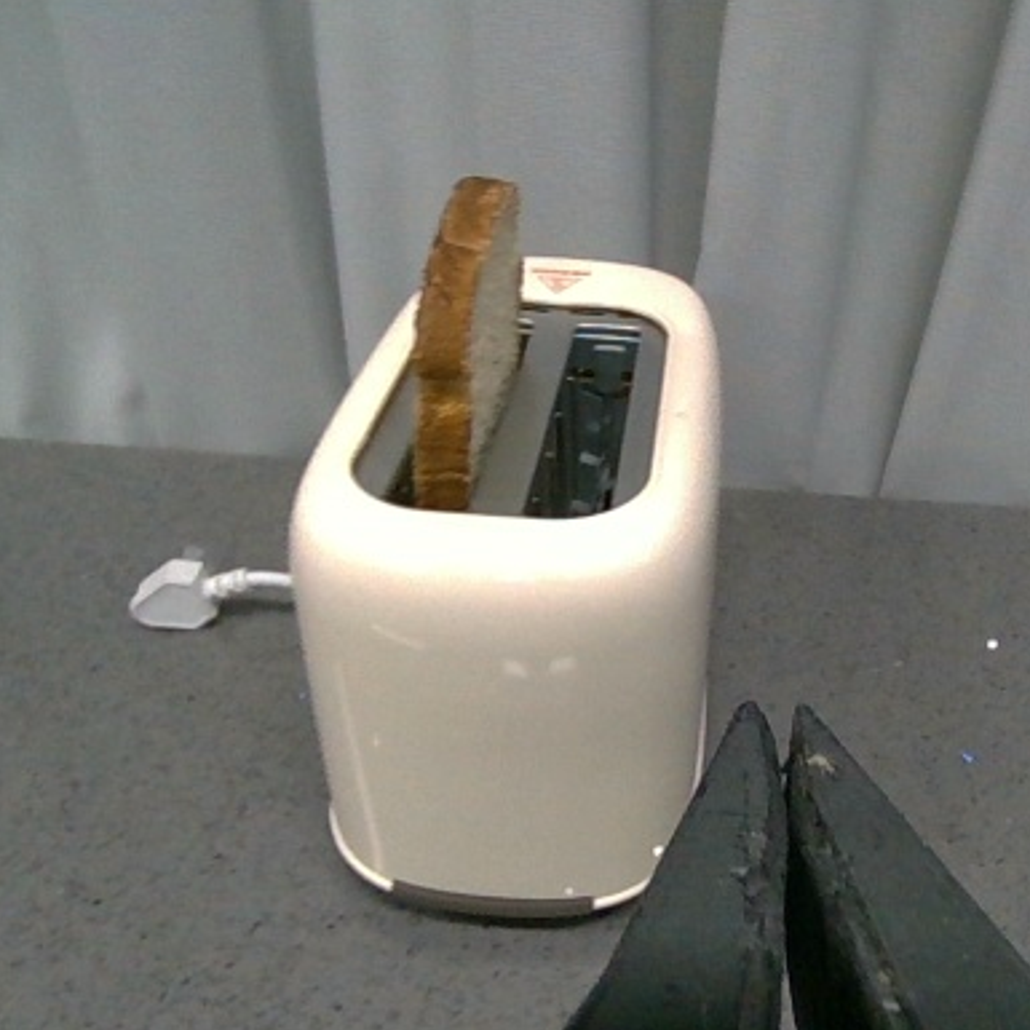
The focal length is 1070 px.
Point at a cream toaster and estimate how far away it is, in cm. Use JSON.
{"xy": [506, 651], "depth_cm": 30.2}
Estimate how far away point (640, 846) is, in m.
0.364
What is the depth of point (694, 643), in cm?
33.4
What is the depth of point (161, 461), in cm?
62.6
